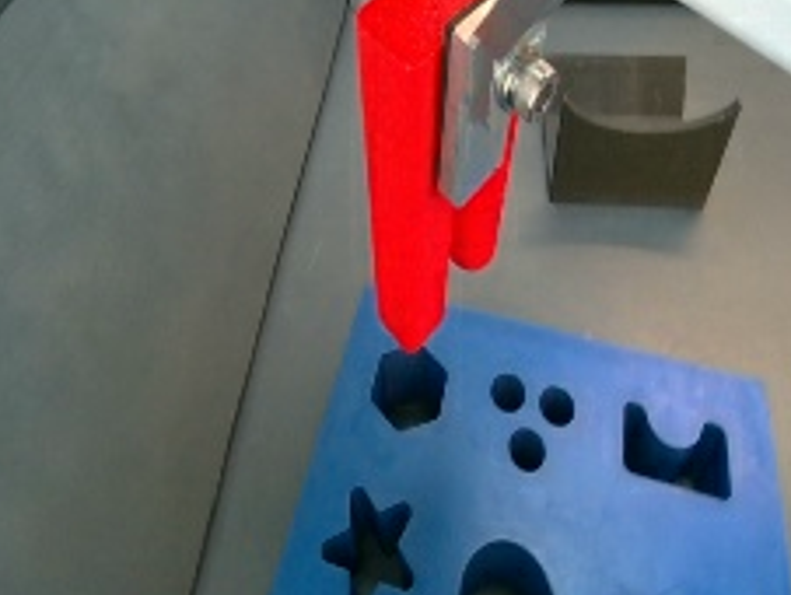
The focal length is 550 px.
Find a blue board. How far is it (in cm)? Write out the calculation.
Location: (624, 505)
Edges: (306, 491), (778, 491)
Apparent size = 778 - 306 = 472 px
True size ~ 23.3 cm
Distance from the camera = focal length * true size / apparent size = 550 * 23.3 / 472 = 27.2 cm
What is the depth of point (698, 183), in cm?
41.2
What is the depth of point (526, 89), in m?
0.107
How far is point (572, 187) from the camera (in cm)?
42.9
